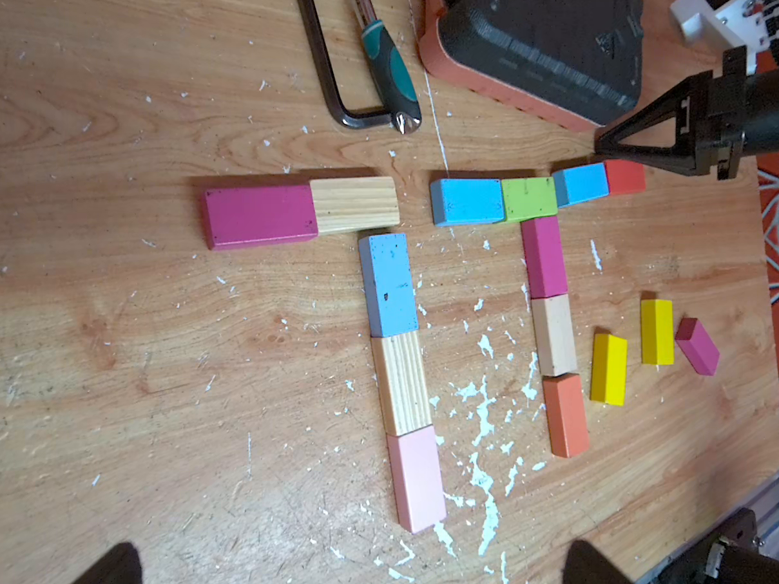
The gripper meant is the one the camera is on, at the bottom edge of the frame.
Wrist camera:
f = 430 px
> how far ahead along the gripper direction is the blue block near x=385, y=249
About 20.0 centimetres.
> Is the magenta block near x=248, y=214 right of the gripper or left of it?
Left.
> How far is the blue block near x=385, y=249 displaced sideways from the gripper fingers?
2.2 centimetres right.
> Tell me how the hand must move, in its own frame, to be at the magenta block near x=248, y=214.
5.5 centimetres left / 3.0 centimetres up / 16.9 centimetres forward.
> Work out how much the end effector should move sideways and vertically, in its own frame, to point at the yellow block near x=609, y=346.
22.8 centimetres right / 10.5 centimetres down.
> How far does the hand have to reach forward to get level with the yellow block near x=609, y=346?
About 26.9 centimetres.
